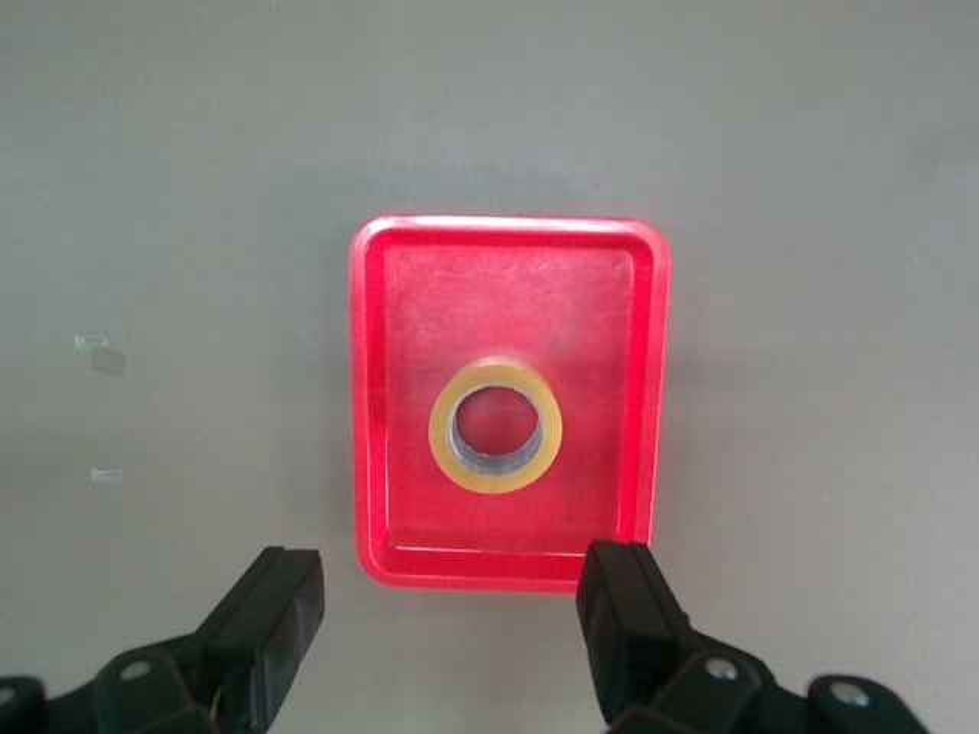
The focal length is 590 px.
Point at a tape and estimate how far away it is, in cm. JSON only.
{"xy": [474, 470], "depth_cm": 50.8}
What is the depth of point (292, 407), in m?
0.550
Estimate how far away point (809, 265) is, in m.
0.506
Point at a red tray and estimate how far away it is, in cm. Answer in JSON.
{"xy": [556, 298], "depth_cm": 52.1}
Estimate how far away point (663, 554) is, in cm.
55.7
